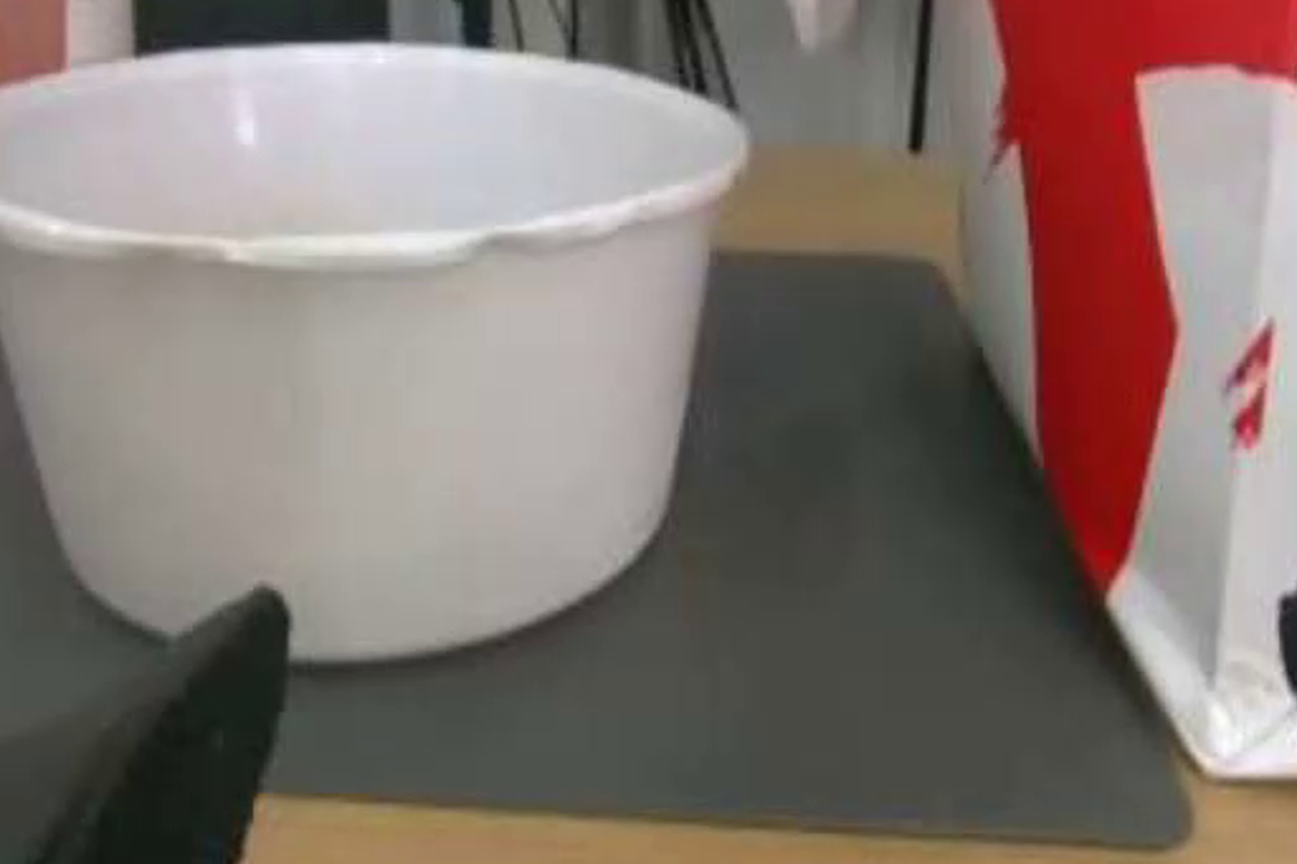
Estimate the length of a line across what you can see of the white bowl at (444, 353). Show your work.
Physical size ≈ 18.2 cm
Edges: (6, 353), (692, 353)
Size in the image = 692 - 6 = 686 px
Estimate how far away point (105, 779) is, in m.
0.088
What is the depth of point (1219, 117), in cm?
28.6
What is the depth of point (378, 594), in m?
0.319
